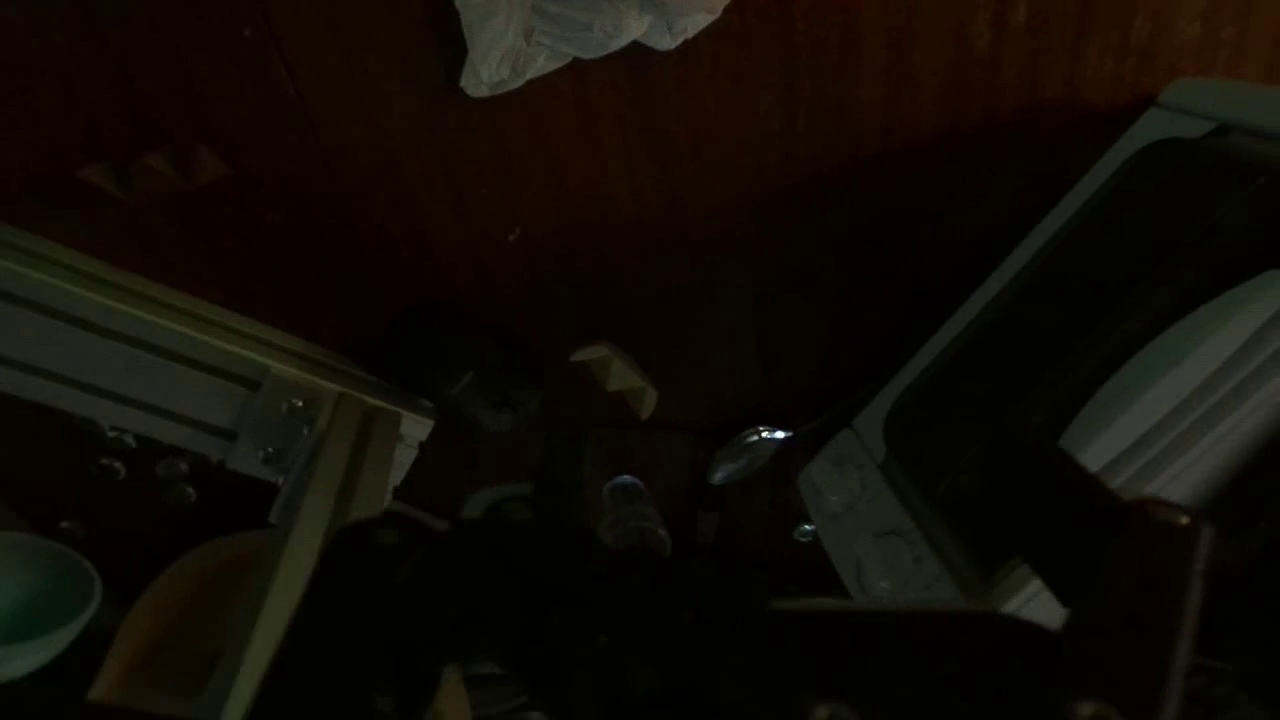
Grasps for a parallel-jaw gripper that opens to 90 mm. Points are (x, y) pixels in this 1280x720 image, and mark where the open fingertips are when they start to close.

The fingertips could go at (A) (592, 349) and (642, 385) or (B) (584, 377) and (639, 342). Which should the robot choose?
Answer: B

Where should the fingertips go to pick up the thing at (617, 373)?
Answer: [[591, 387], [645, 348]]

